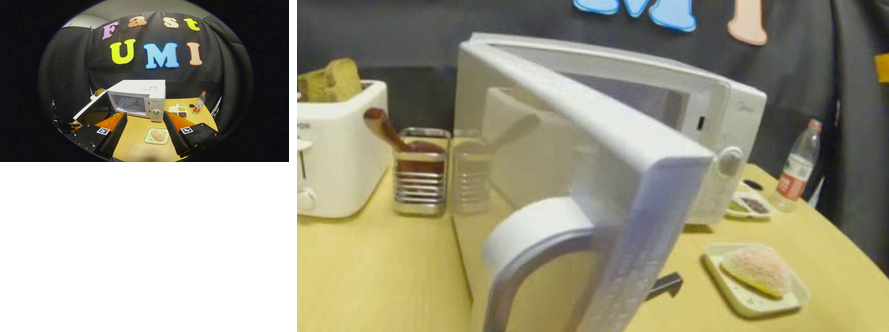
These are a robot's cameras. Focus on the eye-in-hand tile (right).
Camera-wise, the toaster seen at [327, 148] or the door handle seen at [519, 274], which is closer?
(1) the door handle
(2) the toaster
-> 1
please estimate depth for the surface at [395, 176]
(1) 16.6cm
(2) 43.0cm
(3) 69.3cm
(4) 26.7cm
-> 2
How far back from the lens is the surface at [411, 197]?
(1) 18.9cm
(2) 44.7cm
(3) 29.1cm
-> 2
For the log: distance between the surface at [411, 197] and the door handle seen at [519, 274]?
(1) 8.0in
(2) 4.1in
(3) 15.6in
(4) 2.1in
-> 3
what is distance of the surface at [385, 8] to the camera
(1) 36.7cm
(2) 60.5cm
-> 2
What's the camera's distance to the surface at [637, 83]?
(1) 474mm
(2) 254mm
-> 1
